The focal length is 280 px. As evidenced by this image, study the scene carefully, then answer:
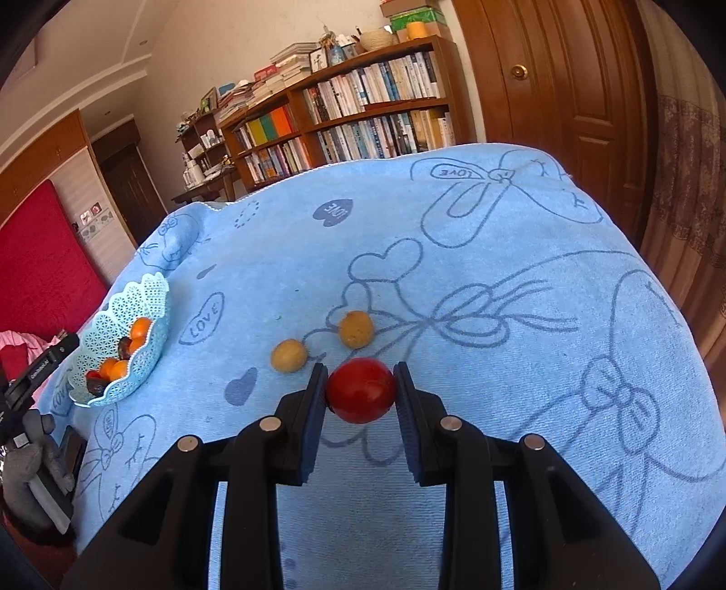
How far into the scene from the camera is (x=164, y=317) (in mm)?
253

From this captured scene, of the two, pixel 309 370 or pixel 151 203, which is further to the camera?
pixel 151 203

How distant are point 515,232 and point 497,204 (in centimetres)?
5.1

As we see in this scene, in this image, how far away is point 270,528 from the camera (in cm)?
4.1

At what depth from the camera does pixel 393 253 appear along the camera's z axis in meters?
0.275

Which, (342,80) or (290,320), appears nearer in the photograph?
(290,320)

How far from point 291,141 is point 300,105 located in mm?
286

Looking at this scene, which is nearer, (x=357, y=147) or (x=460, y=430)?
(x=460, y=430)

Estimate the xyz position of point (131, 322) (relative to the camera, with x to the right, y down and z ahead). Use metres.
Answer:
(-0.352, 0.036, 0.322)

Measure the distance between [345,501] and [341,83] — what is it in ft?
4.728

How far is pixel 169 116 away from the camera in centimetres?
229.9

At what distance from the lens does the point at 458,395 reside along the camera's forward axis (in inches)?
6.16

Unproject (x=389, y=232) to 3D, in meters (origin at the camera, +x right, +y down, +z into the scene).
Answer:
(0.033, -0.073, 0.303)

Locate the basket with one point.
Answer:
(136, 313)

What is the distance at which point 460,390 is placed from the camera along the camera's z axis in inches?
6.26

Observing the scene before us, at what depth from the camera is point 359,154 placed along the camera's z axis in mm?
1276

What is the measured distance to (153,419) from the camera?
0.201m

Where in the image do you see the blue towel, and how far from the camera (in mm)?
[499, 272], 218 mm

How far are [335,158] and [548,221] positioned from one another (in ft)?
4.428
